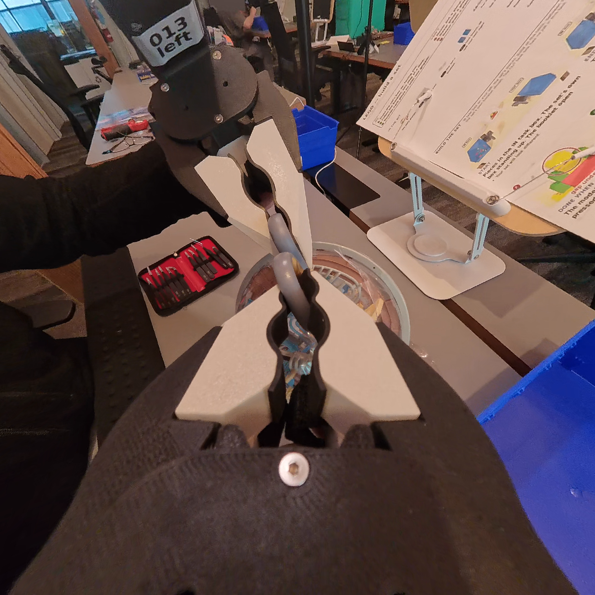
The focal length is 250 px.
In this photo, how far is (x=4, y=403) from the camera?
11.09 inches

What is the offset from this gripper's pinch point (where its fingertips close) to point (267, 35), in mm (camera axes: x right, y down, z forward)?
(-422, -3672, 3364)

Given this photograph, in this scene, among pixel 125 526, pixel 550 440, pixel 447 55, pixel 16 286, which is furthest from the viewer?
pixel 16 286

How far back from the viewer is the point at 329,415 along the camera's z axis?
0.072m

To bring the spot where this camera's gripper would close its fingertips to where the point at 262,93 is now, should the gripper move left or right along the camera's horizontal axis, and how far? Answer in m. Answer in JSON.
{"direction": "left", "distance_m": 0.024}

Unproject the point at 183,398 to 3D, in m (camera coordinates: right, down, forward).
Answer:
(-0.030, 0.027, 0.067)

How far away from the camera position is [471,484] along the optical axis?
5.1cm

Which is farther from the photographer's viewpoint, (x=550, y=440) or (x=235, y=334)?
(x=550, y=440)

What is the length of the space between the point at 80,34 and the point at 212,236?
20.763 feet

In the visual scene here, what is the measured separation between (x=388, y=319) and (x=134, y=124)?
1180 mm

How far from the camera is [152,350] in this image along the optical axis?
42.0 centimetres

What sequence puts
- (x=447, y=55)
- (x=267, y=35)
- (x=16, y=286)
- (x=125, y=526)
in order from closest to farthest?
1. (x=125, y=526)
2. (x=447, y=55)
3. (x=16, y=286)
4. (x=267, y=35)

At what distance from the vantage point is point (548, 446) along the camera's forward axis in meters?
0.289

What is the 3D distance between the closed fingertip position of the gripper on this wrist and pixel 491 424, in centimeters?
33.4

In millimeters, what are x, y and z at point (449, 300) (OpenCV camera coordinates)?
(261, 5, 428)

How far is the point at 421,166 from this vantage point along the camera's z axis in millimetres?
373

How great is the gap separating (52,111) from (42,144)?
1.369m

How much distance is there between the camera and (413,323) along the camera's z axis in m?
0.408

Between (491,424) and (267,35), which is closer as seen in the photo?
(491,424)

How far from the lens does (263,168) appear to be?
16.7 cm

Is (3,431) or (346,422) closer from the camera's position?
(346,422)

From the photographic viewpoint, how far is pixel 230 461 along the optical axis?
0.166ft

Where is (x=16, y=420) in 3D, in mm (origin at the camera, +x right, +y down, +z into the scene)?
(-319, 139, 283)

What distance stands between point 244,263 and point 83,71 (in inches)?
247.76

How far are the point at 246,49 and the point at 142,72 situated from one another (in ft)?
10.232

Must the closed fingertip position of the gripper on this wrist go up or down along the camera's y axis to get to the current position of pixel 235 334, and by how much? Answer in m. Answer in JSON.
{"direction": "down", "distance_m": 0.028}
